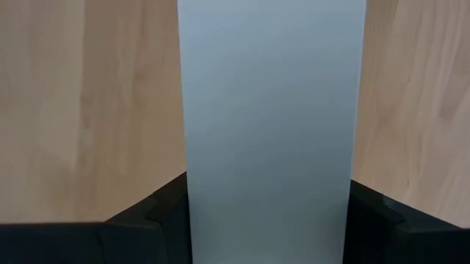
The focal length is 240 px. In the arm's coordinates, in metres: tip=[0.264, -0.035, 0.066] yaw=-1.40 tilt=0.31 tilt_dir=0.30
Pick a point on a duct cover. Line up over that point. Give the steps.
Duct cover: at (272, 125)
Going straight down, the gripper lands at: (260, 173)
Offset right in the image ≈ 0.001 m
Offset up in the image ≈ 0.023 m
Image right, in the arm's axes = (cos(yaw), sin(yaw)) = (cos(-1.40), sin(-1.40)) = (0.170, -0.985)
Image up, in the arm's axes = (-sin(yaw), cos(yaw)) = (0.985, 0.170)
Move = offset right × image right + offset up × image up = 0.001 × (0.170, -0.985) + 0.023 × (0.985, 0.170) = (0.023, 0.003) m
New position = tip + move = (0.264, -0.035) + (0.023, 0.003) = (0.287, -0.032) m
Length of the move = √(0.023² + 0.003²) = 0.023 m
Lined up already (within 0.02 m)? 0.023 ≥ 0.02, so no
